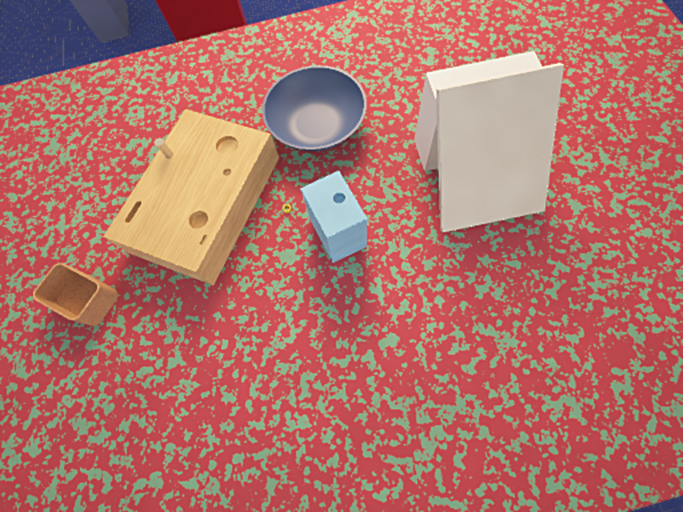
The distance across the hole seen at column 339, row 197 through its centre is 1.3cm.
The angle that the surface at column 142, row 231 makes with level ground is 0 degrees.
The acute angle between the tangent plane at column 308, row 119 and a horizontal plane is 0 degrees.
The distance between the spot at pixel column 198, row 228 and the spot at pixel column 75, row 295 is 18.0cm.
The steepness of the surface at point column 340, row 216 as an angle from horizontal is 0 degrees.
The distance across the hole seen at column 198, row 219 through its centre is 2.2cm.
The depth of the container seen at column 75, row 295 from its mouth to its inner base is 3.3cm.
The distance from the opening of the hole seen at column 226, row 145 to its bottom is 0.7cm.
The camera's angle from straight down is 21 degrees.
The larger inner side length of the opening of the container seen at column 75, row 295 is 6.4cm.
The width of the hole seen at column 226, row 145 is 2.8cm.
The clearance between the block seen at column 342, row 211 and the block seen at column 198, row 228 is 7.5cm.
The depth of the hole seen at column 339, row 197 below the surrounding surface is 0.7cm.
